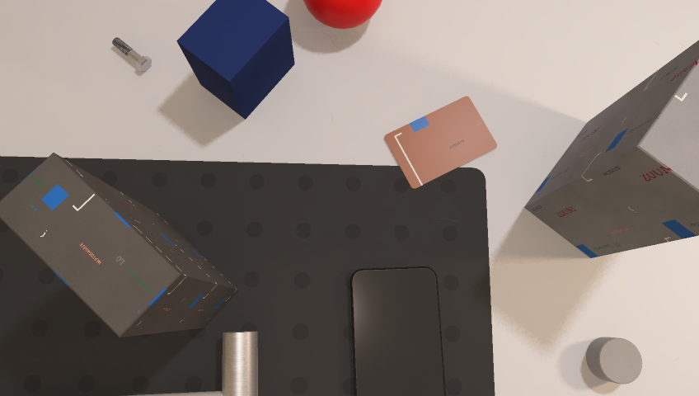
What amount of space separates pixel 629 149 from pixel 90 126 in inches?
16.20

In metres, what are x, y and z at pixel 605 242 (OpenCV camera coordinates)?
(0.196, 0.034, 0.405)

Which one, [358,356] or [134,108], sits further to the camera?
[134,108]

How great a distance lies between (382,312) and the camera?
0.421m

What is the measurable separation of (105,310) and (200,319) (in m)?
0.137

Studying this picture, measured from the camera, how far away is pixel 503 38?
1.599ft

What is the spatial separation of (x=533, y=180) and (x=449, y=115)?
92 millimetres

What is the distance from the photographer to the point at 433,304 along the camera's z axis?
424 mm

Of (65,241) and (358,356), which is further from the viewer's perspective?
(358,356)

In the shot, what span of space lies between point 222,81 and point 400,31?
0.584ft

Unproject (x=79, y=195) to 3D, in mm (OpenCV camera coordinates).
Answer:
(-133, -1, 261)

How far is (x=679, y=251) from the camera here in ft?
1.481

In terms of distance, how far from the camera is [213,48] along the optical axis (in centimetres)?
39.0

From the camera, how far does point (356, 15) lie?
44.0 centimetres

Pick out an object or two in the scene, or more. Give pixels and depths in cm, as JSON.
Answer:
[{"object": "box", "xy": [114, 252], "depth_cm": 25.6}, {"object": "cylinder", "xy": [614, 360], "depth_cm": 40.8}, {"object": "bolt", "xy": [133, 54], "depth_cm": 45.8}, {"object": "block", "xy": [239, 51], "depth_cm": 39.1}]

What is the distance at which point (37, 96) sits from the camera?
45.7 centimetres

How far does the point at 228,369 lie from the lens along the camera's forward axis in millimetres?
391

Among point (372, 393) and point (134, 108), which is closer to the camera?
point (372, 393)
